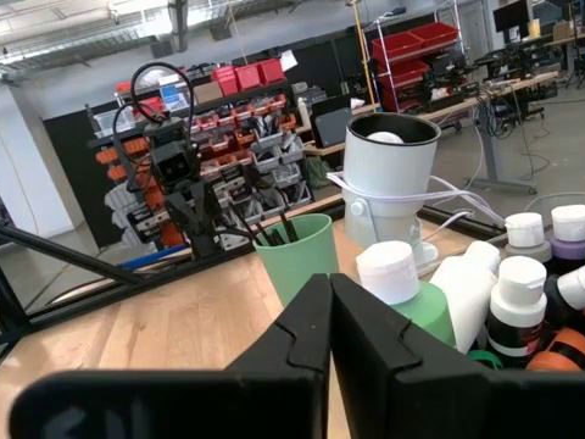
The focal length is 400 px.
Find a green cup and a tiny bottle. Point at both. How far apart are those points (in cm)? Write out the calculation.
Green cup: at (299, 260), depth ≈ 38.9 cm
Tiny bottle: at (518, 300), depth ≈ 26.7 cm
Difference in the image plane ≈ 14.6 cm
Depth difference = 38.9 − 26.7 = 12.2 cm
Total distance = √(difference in the image plane² + depth difference²) = √(14.6² + 12.2²) = 19.0 cm
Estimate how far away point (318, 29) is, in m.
4.930
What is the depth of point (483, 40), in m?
4.955
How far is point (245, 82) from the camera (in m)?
2.173
